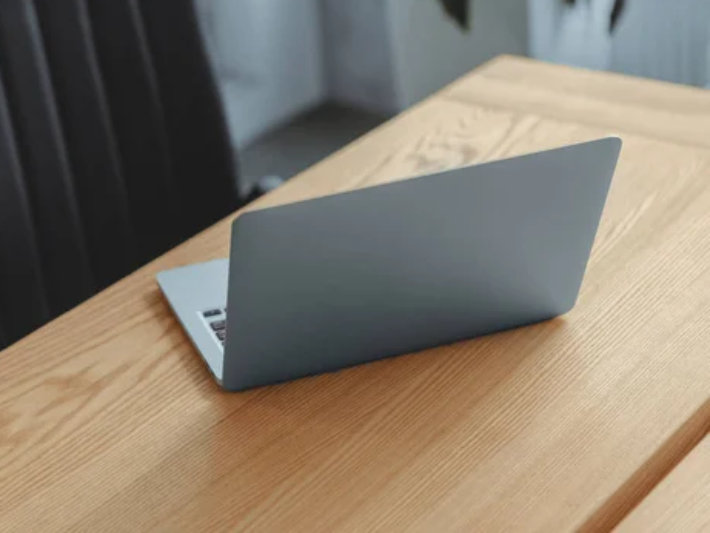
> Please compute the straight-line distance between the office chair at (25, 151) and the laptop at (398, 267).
It comes to 0.54 m.
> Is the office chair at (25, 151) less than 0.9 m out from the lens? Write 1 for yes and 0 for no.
0
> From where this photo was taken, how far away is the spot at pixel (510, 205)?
1.42 m or so.
